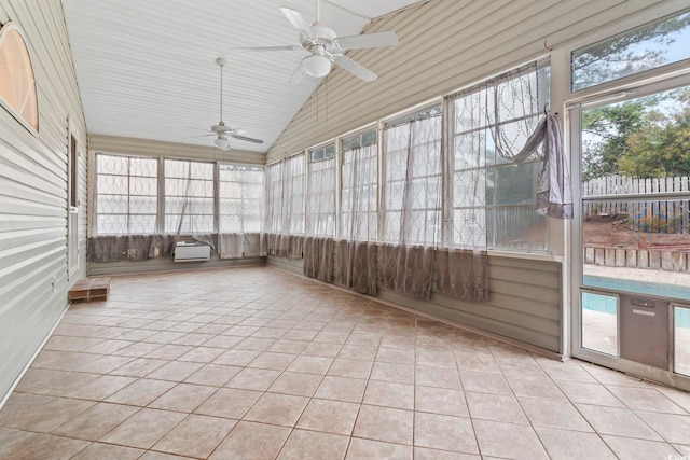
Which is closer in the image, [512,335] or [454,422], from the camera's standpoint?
[454,422]

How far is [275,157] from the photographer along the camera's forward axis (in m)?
7.99

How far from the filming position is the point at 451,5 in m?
3.58

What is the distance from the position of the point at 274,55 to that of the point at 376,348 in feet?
16.3

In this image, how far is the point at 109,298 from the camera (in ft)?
15.9

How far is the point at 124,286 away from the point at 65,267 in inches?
70.8

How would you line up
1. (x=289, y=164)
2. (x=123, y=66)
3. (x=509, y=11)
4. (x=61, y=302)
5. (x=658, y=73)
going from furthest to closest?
(x=289, y=164)
(x=123, y=66)
(x=61, y=302)
(x=509, y=11)
(x=658, y=73)

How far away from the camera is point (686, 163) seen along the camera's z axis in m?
2.20

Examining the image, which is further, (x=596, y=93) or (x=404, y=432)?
(x=596, y=93)

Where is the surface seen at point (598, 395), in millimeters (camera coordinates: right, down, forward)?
(1743, 1140, 2166)

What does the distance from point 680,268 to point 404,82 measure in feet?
11.2

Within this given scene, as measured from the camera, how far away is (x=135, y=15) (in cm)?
433

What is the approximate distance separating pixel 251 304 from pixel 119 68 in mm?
4463

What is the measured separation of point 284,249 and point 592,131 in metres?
5.89

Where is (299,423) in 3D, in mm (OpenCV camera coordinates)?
(-272, 1152, 1872)

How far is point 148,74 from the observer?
17.8ft

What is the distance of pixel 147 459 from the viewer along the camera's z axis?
1.58m

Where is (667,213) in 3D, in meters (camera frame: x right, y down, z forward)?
(2.34, -0.12, 2.29)

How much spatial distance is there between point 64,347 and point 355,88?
4953 mm

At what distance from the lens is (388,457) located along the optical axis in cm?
161

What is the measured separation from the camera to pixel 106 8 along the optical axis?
13.7 ft

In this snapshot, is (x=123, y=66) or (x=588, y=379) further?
(x=123, y=66)

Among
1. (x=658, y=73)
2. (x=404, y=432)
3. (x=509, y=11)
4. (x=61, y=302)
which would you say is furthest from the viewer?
(x=61, y=302)
